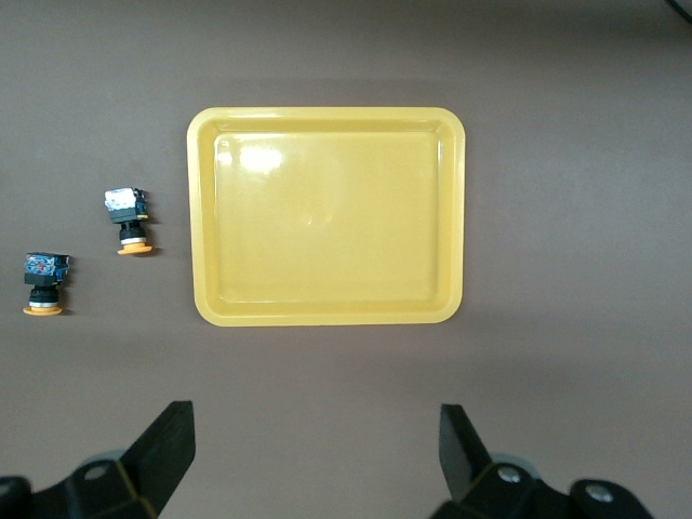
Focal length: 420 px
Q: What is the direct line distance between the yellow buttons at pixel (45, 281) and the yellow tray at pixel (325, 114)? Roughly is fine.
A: ~40 centimetres
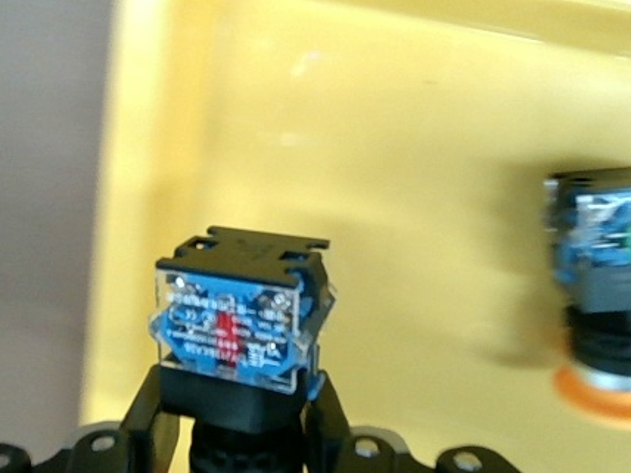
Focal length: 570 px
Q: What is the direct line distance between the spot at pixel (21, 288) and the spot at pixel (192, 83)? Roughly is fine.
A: ~11 centimetres
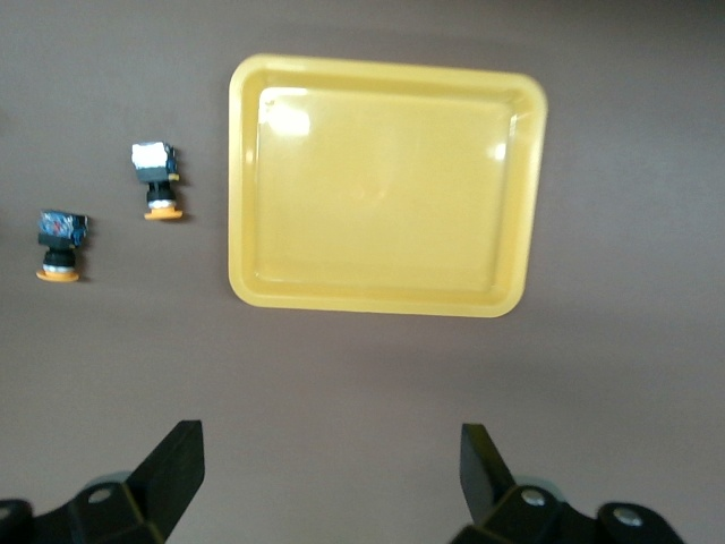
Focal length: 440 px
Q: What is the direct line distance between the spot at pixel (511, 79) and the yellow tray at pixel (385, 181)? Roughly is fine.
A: ~17 centimetres
